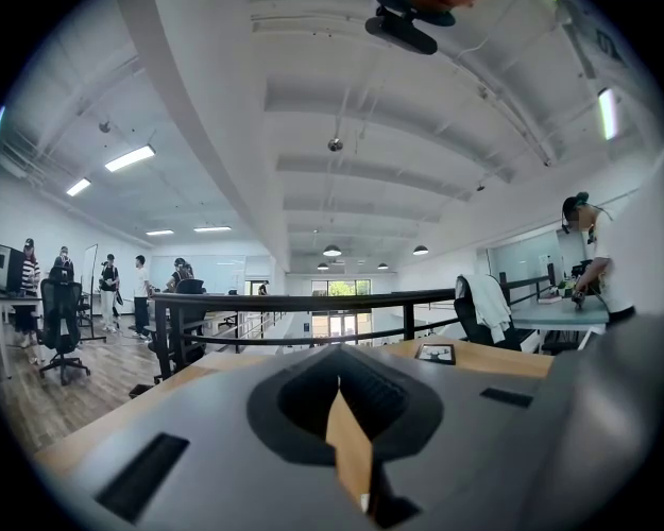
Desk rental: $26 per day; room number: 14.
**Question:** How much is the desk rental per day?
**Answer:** $26.

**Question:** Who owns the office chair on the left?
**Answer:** Can't tell from the photo.

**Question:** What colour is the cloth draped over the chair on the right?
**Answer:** White.

**Question:** Give the depth of pixel (429, 152) relative to the camera. [metres] Digits only.
**Answer:** 2.56

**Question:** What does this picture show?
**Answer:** A fisheye view of a bright, white-ceilinged workspace with a dark gripper in the foreground, a railing, office chairs and several people standing around.

